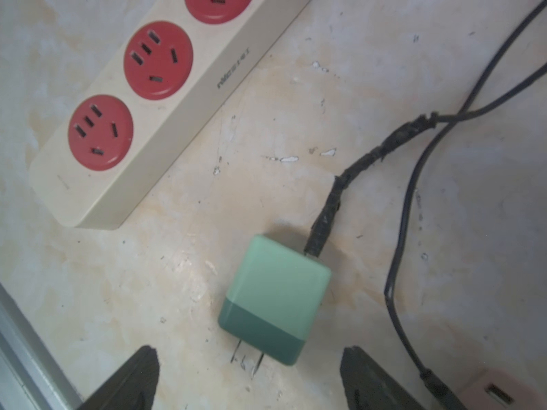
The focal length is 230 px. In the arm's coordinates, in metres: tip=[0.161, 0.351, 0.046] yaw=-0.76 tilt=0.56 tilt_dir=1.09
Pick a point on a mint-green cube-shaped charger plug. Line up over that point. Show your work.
Mint-green cube-shaped charger plug: at (275, 294)
Going straight down, the gripper lands at: (255, 342)
Offset right in the picture ≈ 0.009 m
Offset up in the picture ≈ 0.020 m
Picture right, in the arm's axes = (cos(yaw), sin(yaw)) = (cos(-0.76), sin(-0.76)) = (0.725, -0.689)
Picture up, in the arm's axes = (-sin(yaw), cos(yaw)) = (0.689, 0.725)
Move = offset right * picture right + offset up * picture up = 0.009 * (0.725, -0.689) + 0.020 * (0.689, 0.725) = (0.020, 0.008) m
Target = tip + move = (0.161, 0.351) + (0.020, 0.008) = (0.181, 0.359) m
Distance to move = sqrt(0.020^2 + 0.008^2) = 0.022 m
Already lined up (within 0.02 m)? 0.022 >= 0.02, so no
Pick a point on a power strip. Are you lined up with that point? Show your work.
Power strip: at (104, 158)
Going straight down, the gripper lands at: (255, 342)
Offset right in the picture ≈ -0.078 m
Offset up in the picture ≈ 0.080 m
Picture right, in the arm's axes = (cos(yaw), sin(yaw)) = (cos(-0.76), sin(-0.76)) = (0.725, -0.689)
Picture up, in the arm's axes = (-sin(yaw), cos(yaw)) = (0.689, 0.725)
Move = offset right * picture right + offset up * picture up = -0.078 * (0.725, -0.689) + 0.080 * (0.689, 0.725) = (-0.001, 0.112) m
Target = tip + move = (0.161, 0.351) + (-0.001, 0.112) = (0.160, 0.463) m
Distance to move = sqrt((-0.001)^2 + 0.112^2) = 0.112 m
Lined up (within 0.02 m)? 0.112 >= 0.02, so no
